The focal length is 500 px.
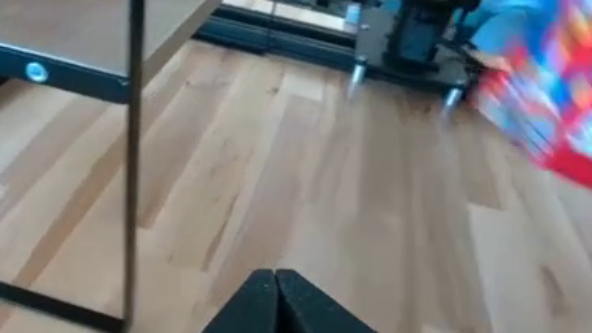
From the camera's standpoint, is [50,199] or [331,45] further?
[331,45]

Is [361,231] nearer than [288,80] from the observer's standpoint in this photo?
Yes

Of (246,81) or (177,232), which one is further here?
(246,81)

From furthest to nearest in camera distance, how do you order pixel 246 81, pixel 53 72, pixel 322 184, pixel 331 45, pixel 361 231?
pixel 331 45 > pixel 246 81 > pixel 322 184 > pixel 361 231 > pixel 53 72

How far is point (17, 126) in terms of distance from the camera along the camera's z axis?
0.38 metres

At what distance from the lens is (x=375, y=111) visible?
0.53 meters

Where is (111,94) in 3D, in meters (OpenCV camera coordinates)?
(-0.066, -0.026, 0.175)

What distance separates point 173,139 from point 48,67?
0.795 feet

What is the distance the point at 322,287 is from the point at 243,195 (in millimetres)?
97

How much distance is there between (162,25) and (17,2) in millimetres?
61

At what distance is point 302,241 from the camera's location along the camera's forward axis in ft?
1.14

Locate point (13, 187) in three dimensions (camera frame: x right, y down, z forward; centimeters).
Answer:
(-19.3, 1.4, 32.2)

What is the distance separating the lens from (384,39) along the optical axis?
0.62 metres

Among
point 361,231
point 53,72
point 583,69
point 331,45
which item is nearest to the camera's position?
point 53,72

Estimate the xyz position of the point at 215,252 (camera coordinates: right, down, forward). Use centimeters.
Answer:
(-5.2, 5.6, 31.8)

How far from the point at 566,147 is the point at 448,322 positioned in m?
0.13

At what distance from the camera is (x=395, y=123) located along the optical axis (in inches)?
20.46

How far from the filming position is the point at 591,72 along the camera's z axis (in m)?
0.24

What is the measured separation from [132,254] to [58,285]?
0.249 feet

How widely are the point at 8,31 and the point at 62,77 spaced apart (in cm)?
3.2

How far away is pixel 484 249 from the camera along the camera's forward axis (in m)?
0.38

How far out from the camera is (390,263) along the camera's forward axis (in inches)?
13.73

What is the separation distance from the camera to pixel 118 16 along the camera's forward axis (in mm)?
215
